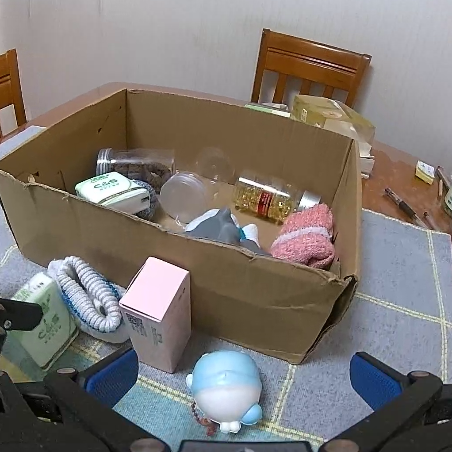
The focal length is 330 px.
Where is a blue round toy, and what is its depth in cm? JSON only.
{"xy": [225, 384], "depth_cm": 19.2}
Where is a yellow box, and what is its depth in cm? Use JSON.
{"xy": [327, 109], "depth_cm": 44.9}
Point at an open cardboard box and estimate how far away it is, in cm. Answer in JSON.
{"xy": [279, 300], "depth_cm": 19.8}
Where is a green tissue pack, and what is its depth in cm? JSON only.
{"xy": [47, 321], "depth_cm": 19.8}
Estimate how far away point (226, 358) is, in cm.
20.4
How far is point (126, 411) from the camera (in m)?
0.21
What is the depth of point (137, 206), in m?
0.26
